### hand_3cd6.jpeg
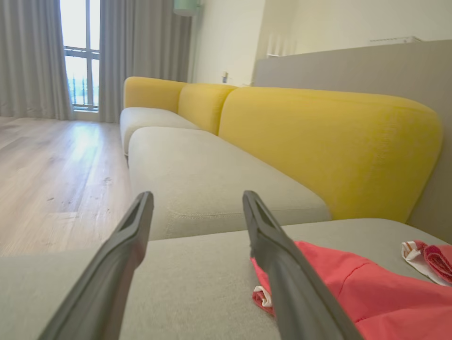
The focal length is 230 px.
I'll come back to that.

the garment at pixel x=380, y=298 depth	0.24 m
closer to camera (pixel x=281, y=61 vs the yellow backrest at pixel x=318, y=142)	The yellow backrest at pixel x=318, y=142
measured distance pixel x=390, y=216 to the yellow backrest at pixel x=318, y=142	0.34 m
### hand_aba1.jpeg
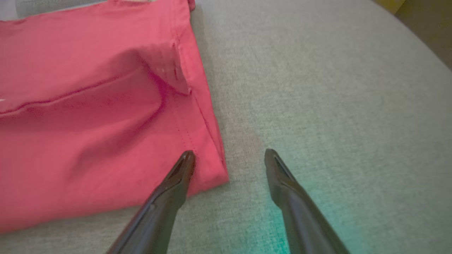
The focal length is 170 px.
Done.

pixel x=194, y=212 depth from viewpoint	0.10 m
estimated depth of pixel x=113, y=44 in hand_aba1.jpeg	0.15 m
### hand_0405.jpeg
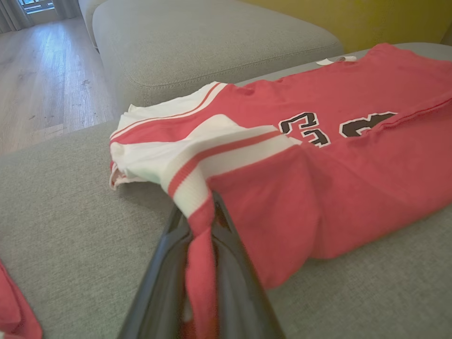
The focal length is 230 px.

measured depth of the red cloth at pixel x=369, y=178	0.18 m
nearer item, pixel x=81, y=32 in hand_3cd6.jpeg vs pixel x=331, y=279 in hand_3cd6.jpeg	Pixel x=331, y=279 in hand_3cd6.jpeg
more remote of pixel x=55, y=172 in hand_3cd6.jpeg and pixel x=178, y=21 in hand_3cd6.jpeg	Pixel x=178, y=21 in hand_3cd6.jpeg
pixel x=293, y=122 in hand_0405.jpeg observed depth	0.24 m
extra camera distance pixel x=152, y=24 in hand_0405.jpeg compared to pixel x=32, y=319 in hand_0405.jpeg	0.52 m
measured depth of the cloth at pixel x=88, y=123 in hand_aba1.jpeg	0.10 m
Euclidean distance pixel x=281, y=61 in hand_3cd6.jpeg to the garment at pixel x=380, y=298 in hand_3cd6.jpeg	1.60 m
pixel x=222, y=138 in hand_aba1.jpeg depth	0.12 m
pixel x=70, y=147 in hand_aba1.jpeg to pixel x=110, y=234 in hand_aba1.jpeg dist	0.05 m
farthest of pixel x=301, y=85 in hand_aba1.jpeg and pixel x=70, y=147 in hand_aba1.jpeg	Pixel x=301, y=85 in hand_aba1.jpeg
